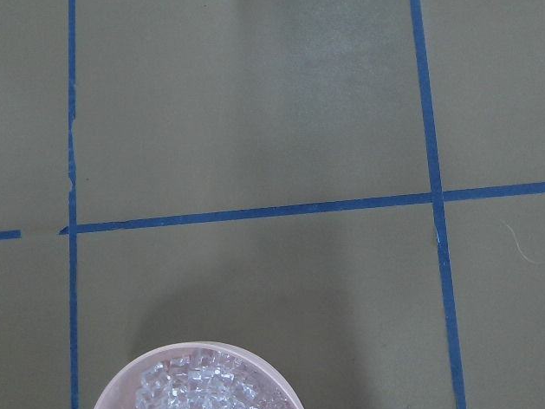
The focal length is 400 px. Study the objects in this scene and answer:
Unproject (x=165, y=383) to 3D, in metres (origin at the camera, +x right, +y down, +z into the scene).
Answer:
(-0.100, 0.166, 0.372)

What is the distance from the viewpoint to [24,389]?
465mm

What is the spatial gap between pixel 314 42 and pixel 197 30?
13.8 centimetres

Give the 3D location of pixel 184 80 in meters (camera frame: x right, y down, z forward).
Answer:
(-0.100, -0.142, 0.458)

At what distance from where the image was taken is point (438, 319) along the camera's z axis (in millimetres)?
381

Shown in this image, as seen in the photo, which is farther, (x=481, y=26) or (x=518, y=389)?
(x=481, y=26)

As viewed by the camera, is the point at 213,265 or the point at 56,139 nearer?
the point at 213,265

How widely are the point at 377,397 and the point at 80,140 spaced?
43.3cm

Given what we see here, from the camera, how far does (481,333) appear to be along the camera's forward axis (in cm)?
37.2

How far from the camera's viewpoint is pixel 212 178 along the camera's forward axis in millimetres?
440

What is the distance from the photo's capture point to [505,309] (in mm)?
370

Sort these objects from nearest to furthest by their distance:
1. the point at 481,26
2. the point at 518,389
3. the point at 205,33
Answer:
the point at 518,389, the point at 481,26, the point at 205,33

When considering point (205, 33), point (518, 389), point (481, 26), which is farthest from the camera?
point (205, 33)

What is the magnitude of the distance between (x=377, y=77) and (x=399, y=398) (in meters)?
0.317

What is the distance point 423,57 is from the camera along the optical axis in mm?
406

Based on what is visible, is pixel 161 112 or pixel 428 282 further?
pixel 161 112

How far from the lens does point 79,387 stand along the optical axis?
45.1 cm

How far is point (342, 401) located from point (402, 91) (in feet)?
1.032

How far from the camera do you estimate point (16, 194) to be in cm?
49.1

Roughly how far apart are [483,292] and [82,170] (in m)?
0.452

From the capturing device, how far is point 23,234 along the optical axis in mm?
484

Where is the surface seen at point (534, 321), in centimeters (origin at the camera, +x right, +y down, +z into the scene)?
(23.9, 10.6, 36.4)

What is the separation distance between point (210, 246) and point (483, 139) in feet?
0.967
